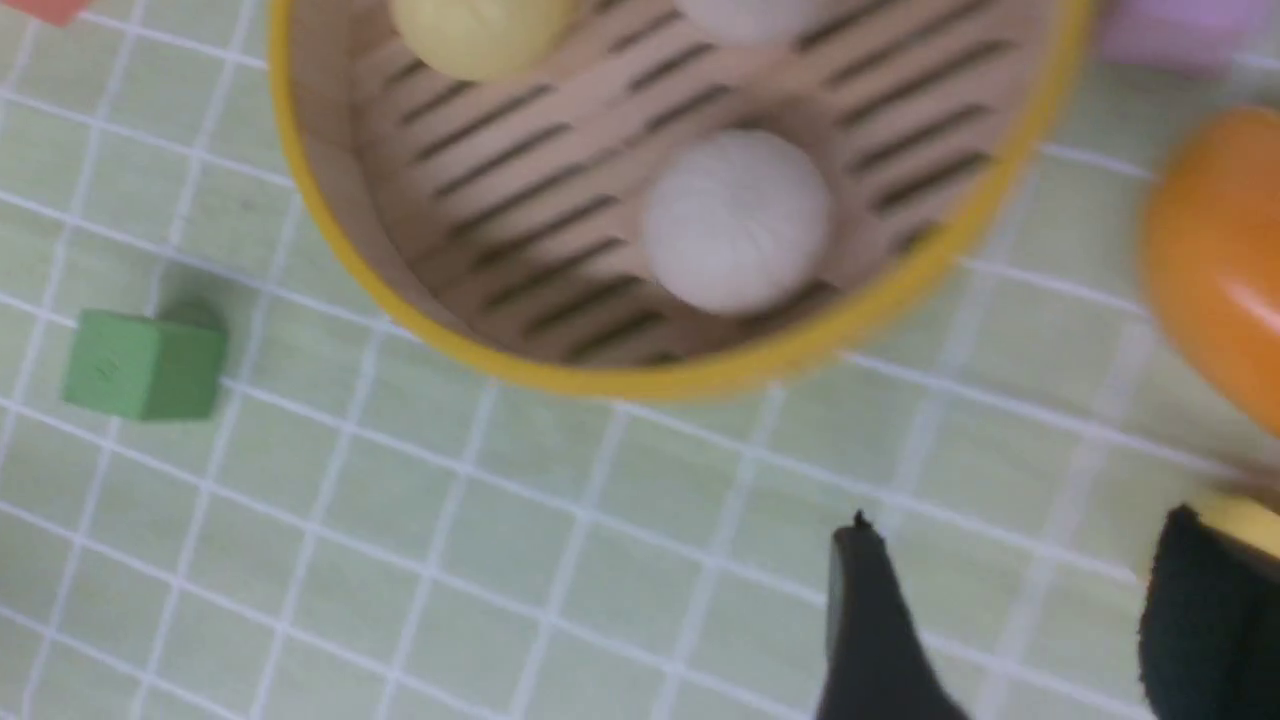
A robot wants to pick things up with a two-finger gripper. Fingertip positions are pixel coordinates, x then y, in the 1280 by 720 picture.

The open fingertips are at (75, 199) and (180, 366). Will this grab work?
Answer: No

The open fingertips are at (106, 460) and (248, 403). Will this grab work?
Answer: No

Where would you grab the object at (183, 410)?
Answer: [[105, 437], [223, 297]]

